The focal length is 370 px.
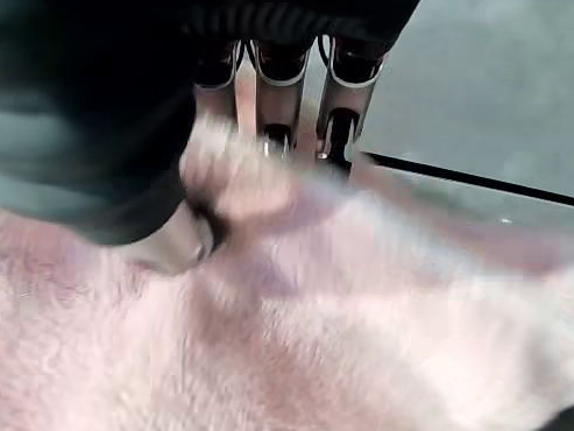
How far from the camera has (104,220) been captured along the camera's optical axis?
0.241 ft

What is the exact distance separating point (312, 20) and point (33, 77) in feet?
0.165

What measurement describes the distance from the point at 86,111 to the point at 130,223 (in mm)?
34

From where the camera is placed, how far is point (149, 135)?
63 mm

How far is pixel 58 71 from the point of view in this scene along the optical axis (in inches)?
1.79

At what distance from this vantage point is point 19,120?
49mm

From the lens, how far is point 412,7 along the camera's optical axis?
0.259ft

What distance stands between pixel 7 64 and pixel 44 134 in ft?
0.037

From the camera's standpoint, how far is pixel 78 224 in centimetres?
7.0

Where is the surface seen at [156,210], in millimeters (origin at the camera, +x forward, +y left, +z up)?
(84, 31, 1)

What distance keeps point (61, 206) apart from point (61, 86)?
0.026 meters

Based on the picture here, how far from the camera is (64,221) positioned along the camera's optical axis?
6.8 cm

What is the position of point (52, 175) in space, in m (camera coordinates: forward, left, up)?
(0.057, 0.039, 0.007)

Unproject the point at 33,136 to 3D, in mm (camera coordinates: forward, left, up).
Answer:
(51, 38, 12)

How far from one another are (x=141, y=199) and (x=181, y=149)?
1.4 centimetres

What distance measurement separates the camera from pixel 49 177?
0.190 feet

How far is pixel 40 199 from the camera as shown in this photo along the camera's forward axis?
6.2 cm
